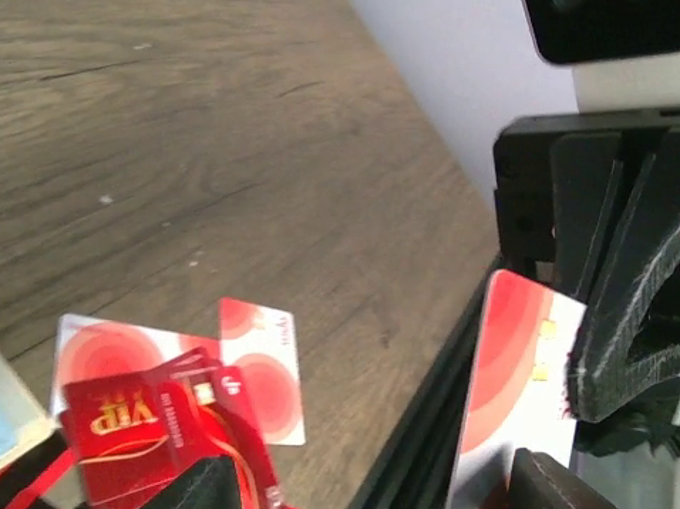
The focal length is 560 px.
So is the spot at (609, 177) further from the camera than 2 inches, would you say? Return JSON. -> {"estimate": true}
In this photo, does the spot at (626, 105) lie less than 8.5 inches from the point the shot was taken from? Return JSON. -> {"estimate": true}
Report the depth value at the spot at (22, 346). I need it in inches. Return JSON. -> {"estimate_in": 9.8}
